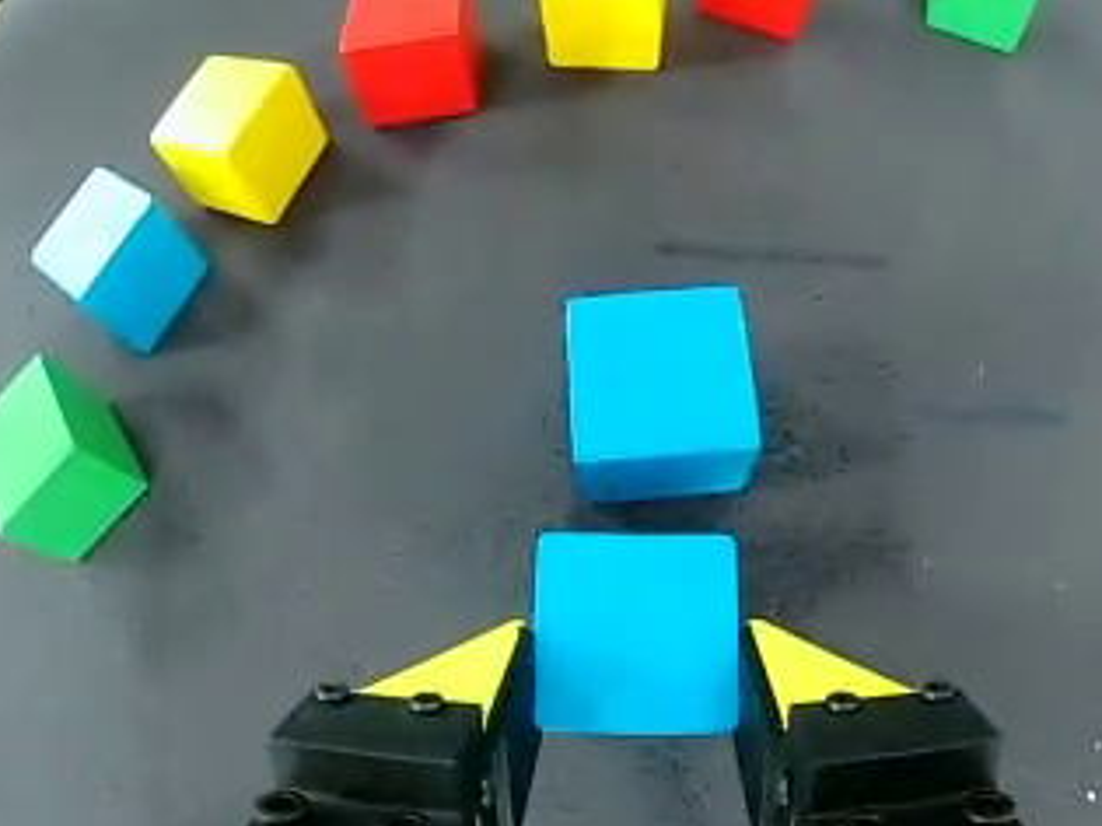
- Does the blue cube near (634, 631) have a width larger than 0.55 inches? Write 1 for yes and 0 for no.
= 1
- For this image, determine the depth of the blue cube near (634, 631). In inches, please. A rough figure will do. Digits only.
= 4
